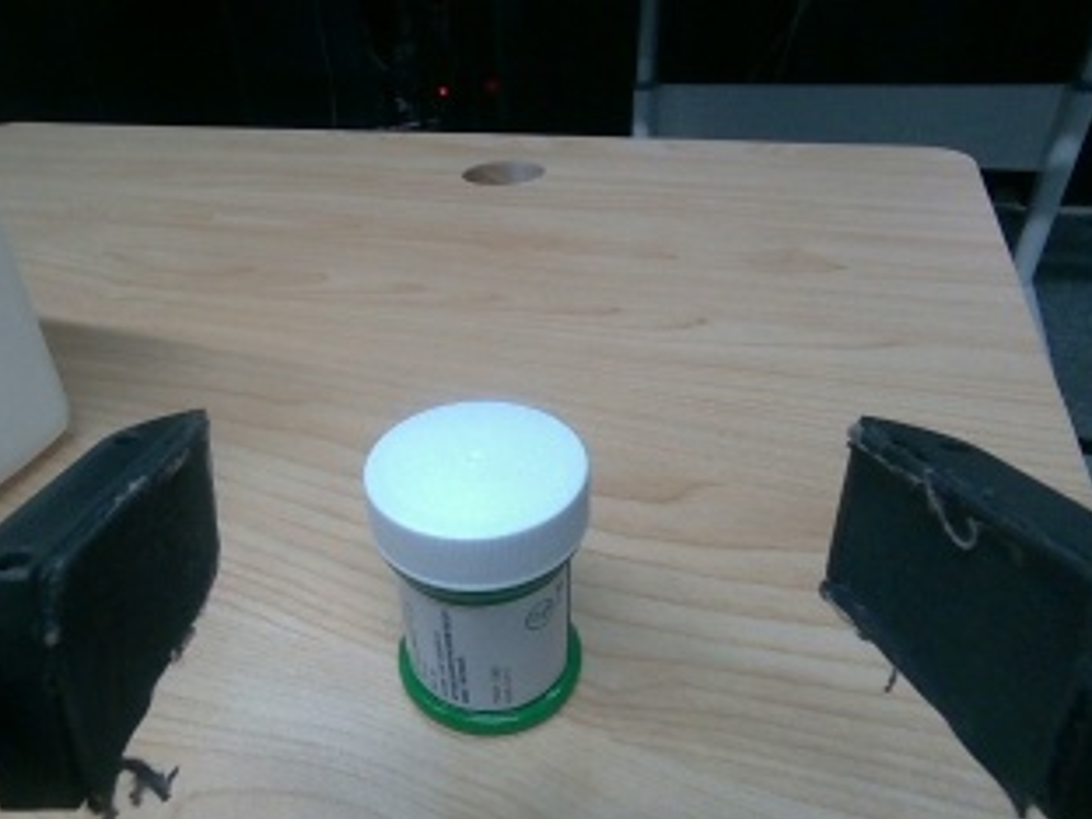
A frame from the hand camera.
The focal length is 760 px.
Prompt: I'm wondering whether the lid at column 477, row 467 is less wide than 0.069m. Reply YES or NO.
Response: YES.

